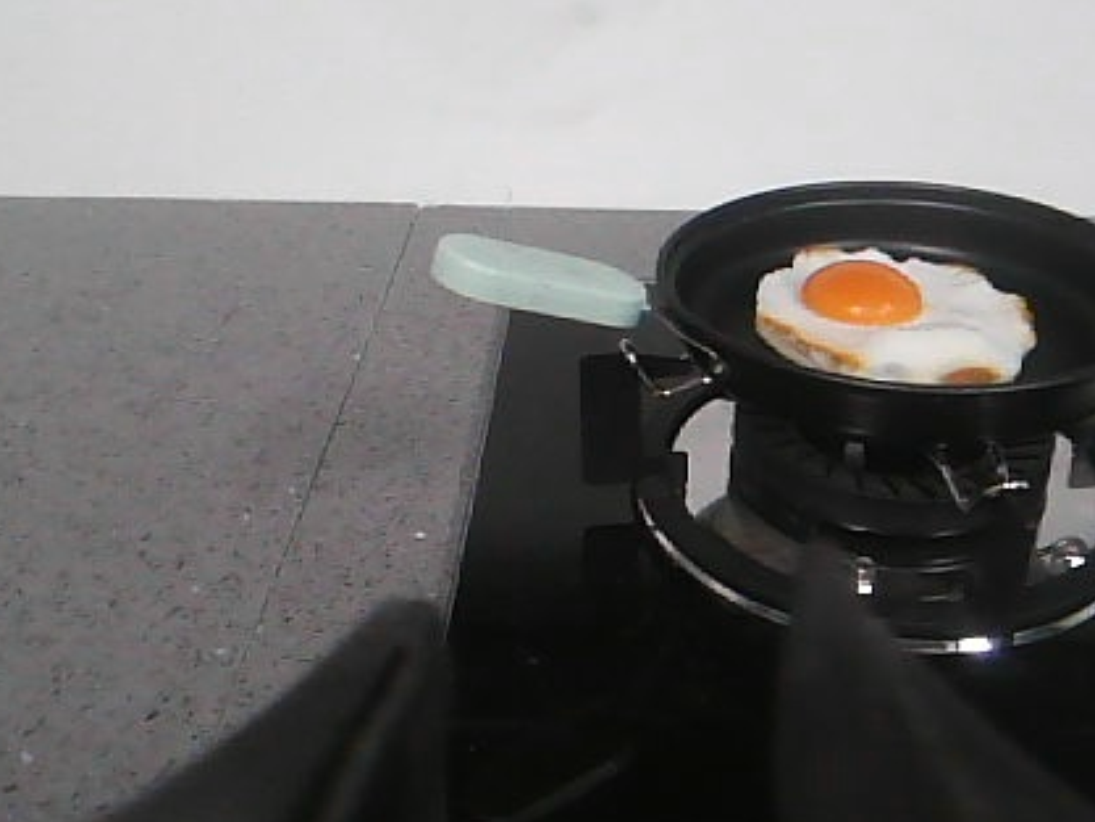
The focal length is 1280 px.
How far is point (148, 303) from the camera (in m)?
0.595
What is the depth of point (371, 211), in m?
0.693
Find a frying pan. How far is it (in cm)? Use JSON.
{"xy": [1091, 284], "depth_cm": 45.4}
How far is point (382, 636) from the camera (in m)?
0.107
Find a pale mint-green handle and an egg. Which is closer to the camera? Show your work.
Pale mint-green handle: at (494, 271), depth ≈ 35.5 cm
Egg: at (862, 313), depth ≈ 43.0 cm
Depths: 35.5 < 43.0
Closer to the camera: pale mint-green handle
